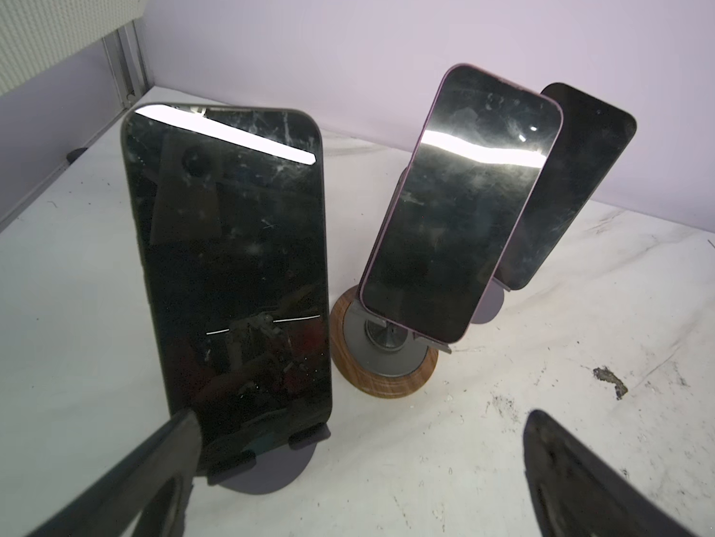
**A hand reaching in from which edge of the photo is less likely to knock the dark phone at (232,270), left or right? Answer in JSON.**
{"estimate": "right"}

**If this photo were mirrored top-to-bottom, would the purple-cased phone at (455,212) appear on the right or left of the dark phone at (232,270)? Answer in JSON.**
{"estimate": "right"}

**If the dark phone at (232,270) gets picked up only if it is not closer to the camera than the purple-cased phone at (455,212), does the dark phone at (232,270) get picked up? Answer in JSON.**
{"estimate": "no"}

**Would a small move of the gripper to the camera's right take it farther from the purple-cased phone at (455,212)? Answer in JSON.**
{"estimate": "no"}

